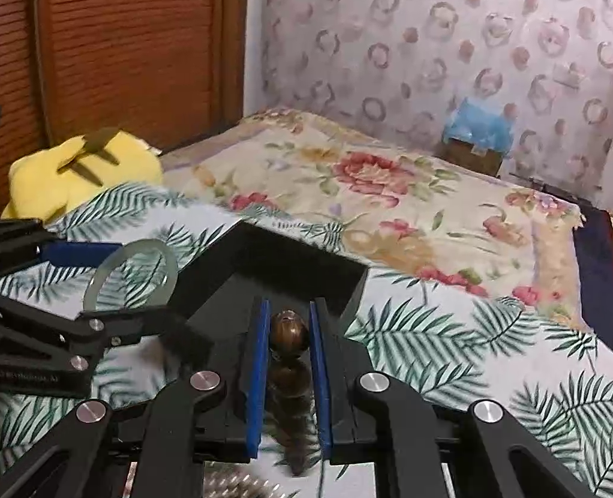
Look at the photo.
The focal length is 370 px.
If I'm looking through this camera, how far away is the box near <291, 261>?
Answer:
The depth is 331 mm.
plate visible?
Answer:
no
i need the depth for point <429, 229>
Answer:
It's roughly 966 mm from the lens.
